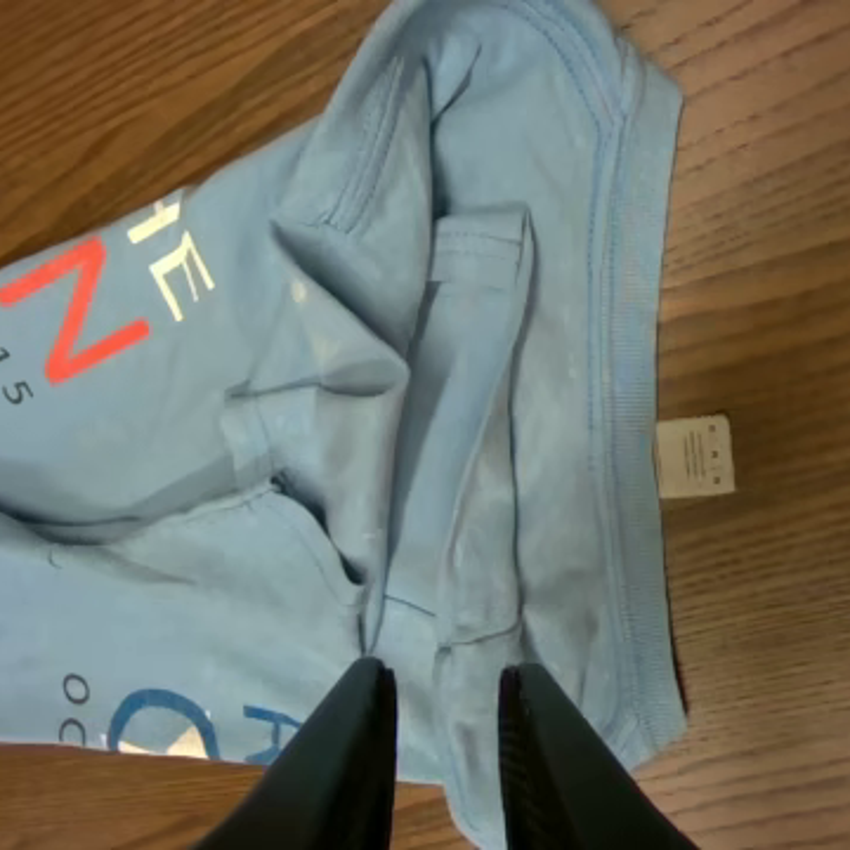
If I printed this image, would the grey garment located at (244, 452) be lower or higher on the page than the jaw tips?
higher
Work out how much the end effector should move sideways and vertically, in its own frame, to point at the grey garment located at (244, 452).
left by 7.5 centimeters, down by 5.7 centimeters
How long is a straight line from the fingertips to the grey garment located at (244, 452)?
20.3 centimeters
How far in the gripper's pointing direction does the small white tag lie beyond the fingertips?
15.5 centimeters
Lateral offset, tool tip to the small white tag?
right by 8.2 centimeters
